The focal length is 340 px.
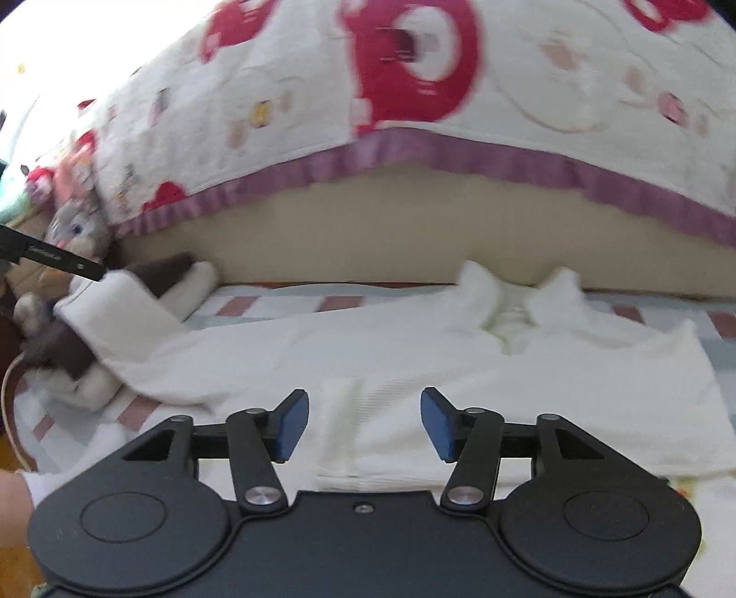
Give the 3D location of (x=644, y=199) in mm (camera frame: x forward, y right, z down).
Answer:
(295, 345, -143)

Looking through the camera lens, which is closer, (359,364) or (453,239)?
(359,364)

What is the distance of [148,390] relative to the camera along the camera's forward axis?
381 millimetres

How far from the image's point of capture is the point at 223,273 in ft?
2.116

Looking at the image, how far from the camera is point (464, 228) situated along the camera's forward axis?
1.419 ft

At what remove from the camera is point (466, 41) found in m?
0.291

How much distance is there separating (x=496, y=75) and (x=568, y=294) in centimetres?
27.6

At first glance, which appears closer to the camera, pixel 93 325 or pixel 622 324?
pixel 622 324

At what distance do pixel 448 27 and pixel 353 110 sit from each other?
0.549ft

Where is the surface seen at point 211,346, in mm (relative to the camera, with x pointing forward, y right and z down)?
(445, -212, 43)

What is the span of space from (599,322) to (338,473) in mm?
322

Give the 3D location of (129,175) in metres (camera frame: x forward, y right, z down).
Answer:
(0.596, -0.532, -0.319)

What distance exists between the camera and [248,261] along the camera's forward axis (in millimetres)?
606

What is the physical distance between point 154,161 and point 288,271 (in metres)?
0.381

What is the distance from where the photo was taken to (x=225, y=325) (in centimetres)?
48.2

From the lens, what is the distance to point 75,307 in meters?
0.397

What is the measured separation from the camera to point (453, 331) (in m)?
0.364

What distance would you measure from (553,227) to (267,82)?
448mm

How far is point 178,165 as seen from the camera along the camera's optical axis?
0.533m

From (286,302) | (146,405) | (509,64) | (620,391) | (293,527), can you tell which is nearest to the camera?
(293,527)

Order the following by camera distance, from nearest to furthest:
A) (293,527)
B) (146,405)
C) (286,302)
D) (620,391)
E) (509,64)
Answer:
(293,527) → (620,391) → (509,64) → (146,405) → (286,302)

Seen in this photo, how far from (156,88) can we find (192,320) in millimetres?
484

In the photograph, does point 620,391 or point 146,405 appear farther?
point 146,405
